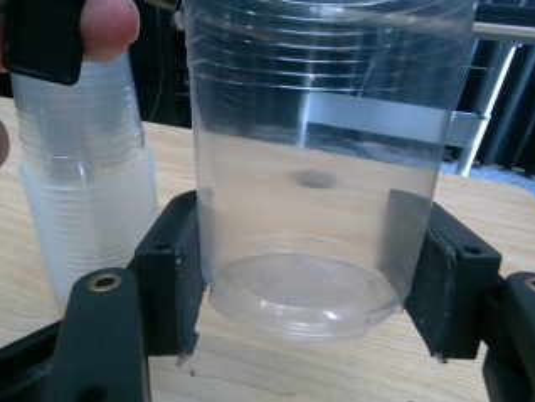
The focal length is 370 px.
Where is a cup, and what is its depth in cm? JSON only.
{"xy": [325, 78], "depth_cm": 6.7}
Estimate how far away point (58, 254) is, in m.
0.203
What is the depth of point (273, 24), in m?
0.064
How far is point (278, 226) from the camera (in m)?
0.078
